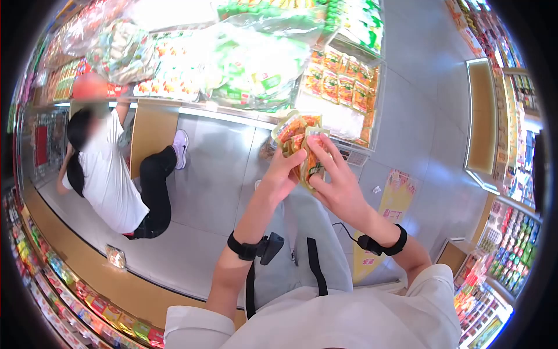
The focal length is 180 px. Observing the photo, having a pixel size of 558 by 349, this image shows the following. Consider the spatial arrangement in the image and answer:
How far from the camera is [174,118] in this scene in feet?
3.137

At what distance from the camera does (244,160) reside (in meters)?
1.177

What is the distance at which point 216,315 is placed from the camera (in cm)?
19.4

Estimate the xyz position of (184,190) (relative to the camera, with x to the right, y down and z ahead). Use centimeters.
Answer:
(-65.5, 10.7, 117.8)

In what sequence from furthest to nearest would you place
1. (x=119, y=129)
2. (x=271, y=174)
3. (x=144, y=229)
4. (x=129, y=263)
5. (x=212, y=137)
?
(x=129, y=263), (x=212, y=137), (x=144, y=229), (x=119, y=129), (x=271, y=174)

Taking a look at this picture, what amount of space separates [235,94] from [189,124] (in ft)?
2.666

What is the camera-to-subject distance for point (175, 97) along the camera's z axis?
42.6 cm

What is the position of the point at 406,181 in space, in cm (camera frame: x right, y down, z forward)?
(123.3, 5.5, 134.0)

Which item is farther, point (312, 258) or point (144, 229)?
point (144, 229)

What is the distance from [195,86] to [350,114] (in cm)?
46.7

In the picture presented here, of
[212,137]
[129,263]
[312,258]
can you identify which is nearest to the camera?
[312,258]

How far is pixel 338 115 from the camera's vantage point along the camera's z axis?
0.507m

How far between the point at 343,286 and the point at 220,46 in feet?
2.248

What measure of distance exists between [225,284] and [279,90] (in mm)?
449

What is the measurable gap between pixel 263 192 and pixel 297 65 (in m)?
0.305

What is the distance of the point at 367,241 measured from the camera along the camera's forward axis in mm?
311

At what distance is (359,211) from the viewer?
0.855ft

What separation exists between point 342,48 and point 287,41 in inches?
9.69

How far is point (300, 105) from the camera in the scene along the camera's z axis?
47.2 centimetres

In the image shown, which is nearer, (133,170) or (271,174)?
(271,174)

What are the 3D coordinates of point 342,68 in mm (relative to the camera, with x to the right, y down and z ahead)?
(213, -333, 454)

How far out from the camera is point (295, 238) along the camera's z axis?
719mm
